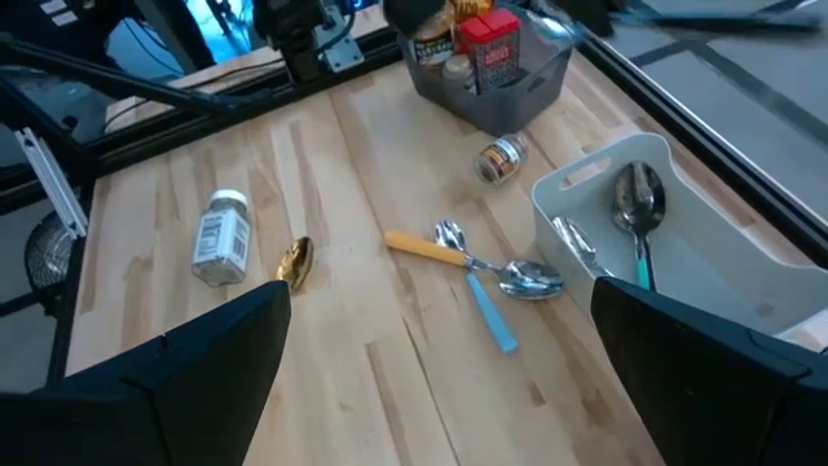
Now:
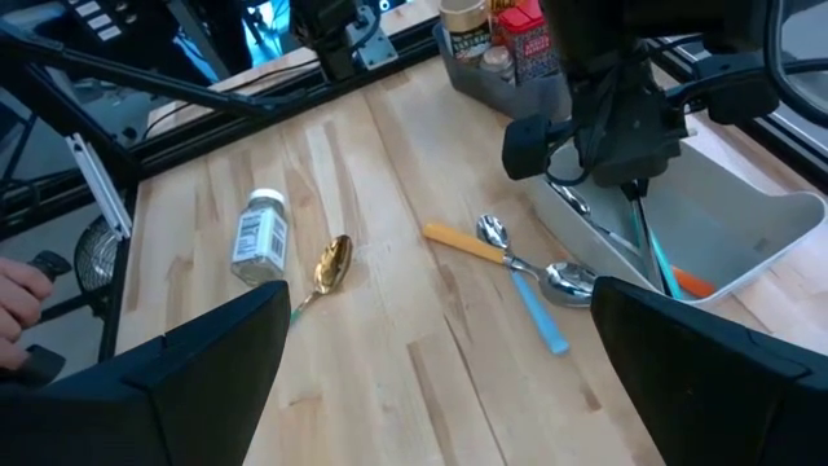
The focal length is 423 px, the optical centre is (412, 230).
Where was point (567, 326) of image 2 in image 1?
[517, 325]
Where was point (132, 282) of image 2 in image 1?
[88, 282]
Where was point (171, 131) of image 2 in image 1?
[130, 127]
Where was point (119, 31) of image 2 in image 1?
[75, 17]
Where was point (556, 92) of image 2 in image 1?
[516, 102]
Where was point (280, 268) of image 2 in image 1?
[241, 270]
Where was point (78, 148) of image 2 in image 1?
[29, 143]
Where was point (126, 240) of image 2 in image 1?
[81, 238]
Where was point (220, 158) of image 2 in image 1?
[182, 157]
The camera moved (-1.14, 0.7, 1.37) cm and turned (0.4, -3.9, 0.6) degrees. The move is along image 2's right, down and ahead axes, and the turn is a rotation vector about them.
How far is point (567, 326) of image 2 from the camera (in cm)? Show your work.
In image 1: (517, 325)
Lens distortion: small
With the camera's turn undone = (517, 325) rotated by (-0.4, 3.9, -0.6) degrees = (549, 329)
Shift in x = 549 - 567 = -18 px
Pixels from centre = 549 - 412 = 137 px
Depth = (focal length * move right - pixels from centre * move ahead) / shift = (423 * (-1.14) - 137 * 1.37) / (-18) = (-482.22 - 187.69) / (-18) = -669.91 / (-18) = 37.2 cm
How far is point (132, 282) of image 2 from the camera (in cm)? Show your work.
In image 1: (88, 282)
Lens distortion: small
With the camera's turn undone = (88, 282) rotated by (-0.4, 3.9, -0.6) degrees = (132, 286)
Shift in y = 286 - 282 = 4 px, too small to triangulate
Depth ≈ 52.8 cm
